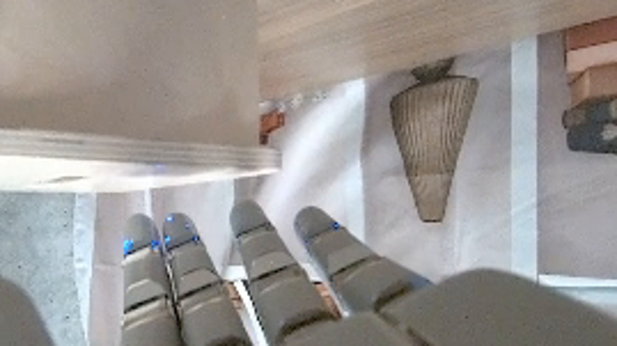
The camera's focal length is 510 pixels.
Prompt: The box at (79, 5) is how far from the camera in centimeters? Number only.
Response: 16.1

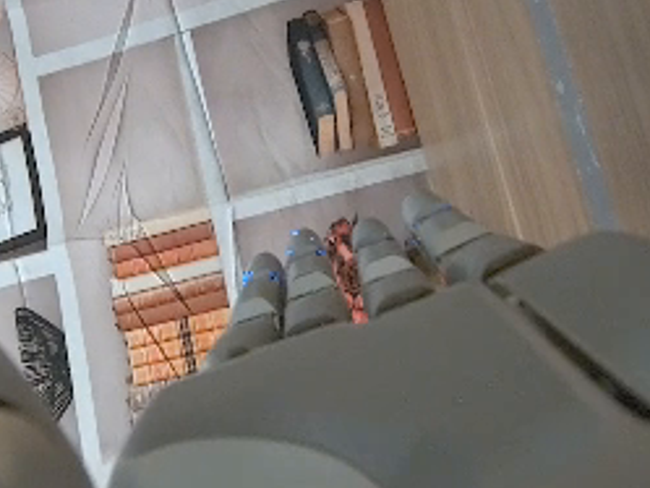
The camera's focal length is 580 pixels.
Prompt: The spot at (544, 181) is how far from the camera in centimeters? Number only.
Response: 31.0

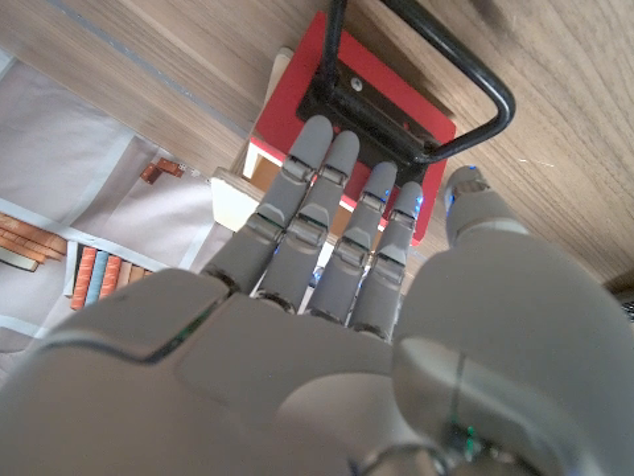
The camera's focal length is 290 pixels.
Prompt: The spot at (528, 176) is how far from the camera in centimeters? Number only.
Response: 21.9

